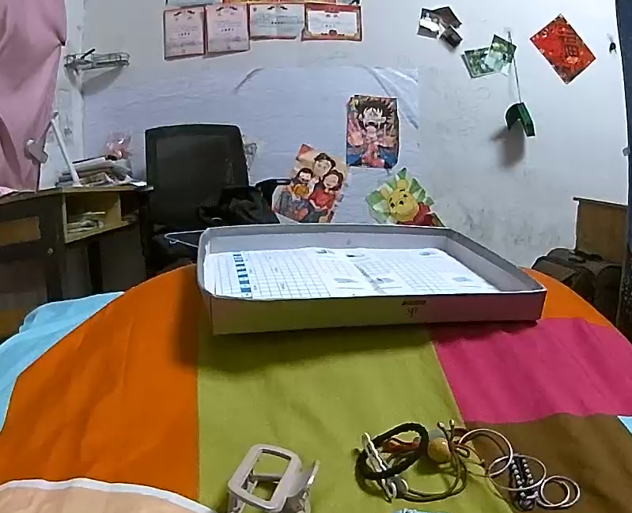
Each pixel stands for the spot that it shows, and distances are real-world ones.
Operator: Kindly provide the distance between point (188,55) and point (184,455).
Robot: 231 centimeters
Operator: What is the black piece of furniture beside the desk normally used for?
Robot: It is a chair, normally used for sitting on.
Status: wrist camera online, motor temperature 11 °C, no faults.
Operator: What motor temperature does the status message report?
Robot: The reported motor temperature is 11 °C.
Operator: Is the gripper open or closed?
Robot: No gripper can be clearly seen in the photo, so it isn't possible to tell.
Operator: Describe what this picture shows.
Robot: A bedroom with a colourful patchwork-style bedspread holding a shallow box with printed paper in it, a beige clip and some bands and bracelets, with a desk, a chair and a wall of pictures behind.
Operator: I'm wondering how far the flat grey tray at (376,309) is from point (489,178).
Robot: 223 centimeters
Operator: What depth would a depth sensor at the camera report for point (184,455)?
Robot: 32 centimeters
